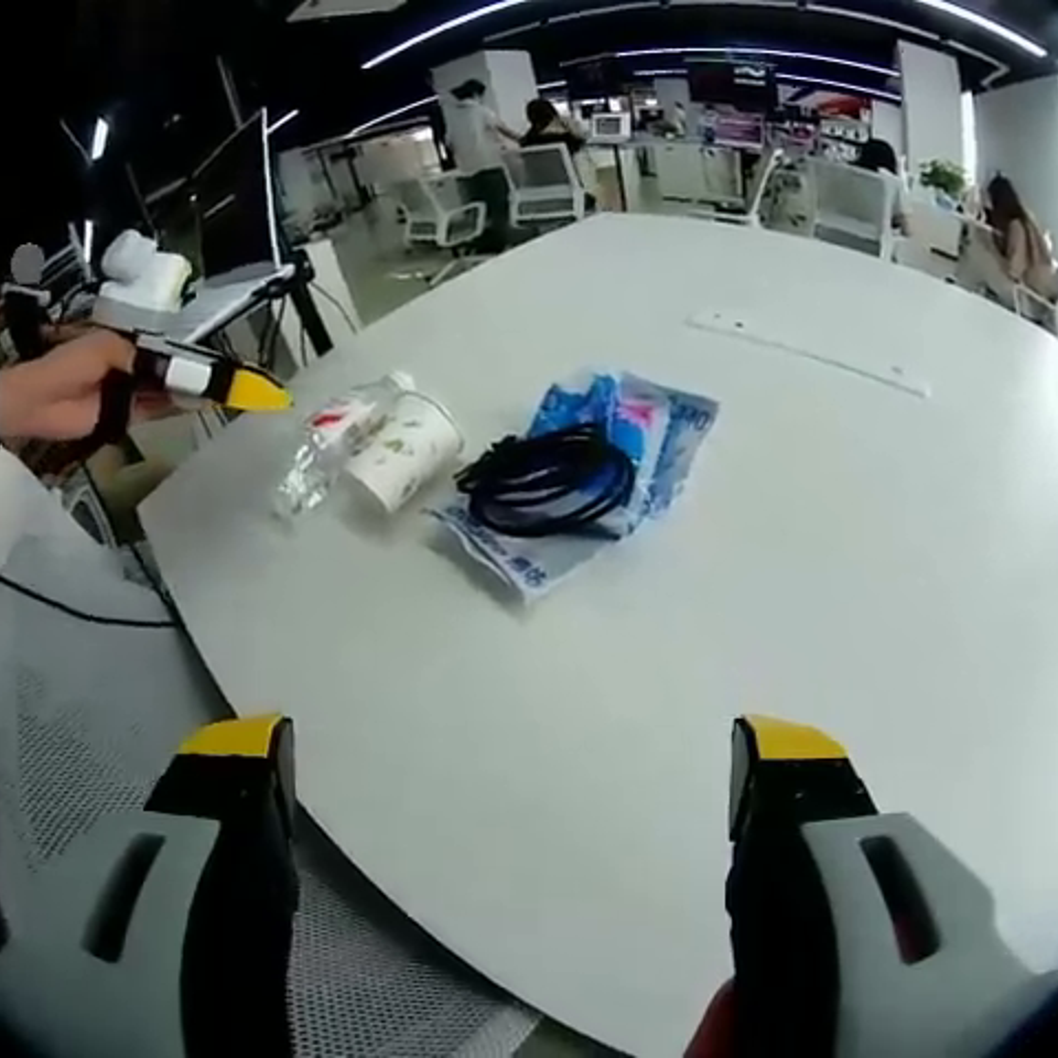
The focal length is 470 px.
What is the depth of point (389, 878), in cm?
17.1
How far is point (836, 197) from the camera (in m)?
1.409
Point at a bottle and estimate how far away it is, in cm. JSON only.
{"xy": [333, 435], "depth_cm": 36.4}
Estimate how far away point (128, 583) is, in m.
0.313
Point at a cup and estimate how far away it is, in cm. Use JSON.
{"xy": [417, 441], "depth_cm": 32.7}
